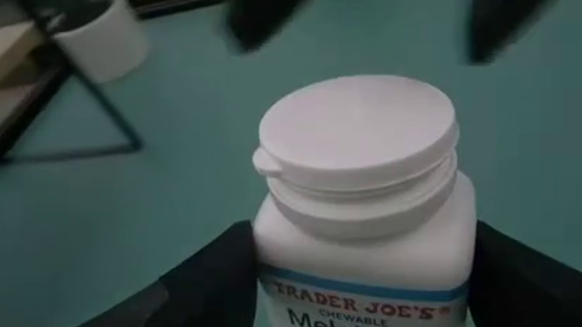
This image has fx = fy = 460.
- range pixel x=180, y=58 to the white medicine bottle at x=361, y=232: 52.7 centimetres
- range pixel x=20, y=145 to pixel x=142, y=263: 29.6 centimetres
- range pixel x=309, y=264 to pixel x=208, y=198: 29.9 centimetres
- range pixel x=126, y=49 to pixel x=579, y=256: 52.5 centimetres
